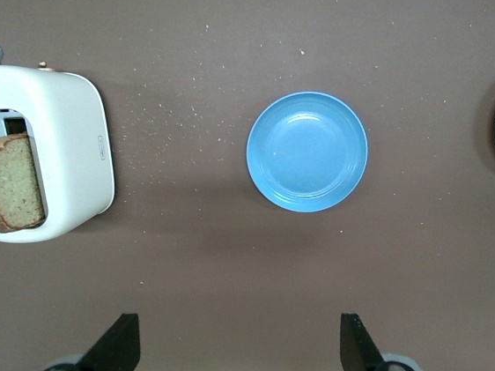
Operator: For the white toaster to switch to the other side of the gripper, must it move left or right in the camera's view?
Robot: right
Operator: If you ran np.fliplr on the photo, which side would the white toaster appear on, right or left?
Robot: right
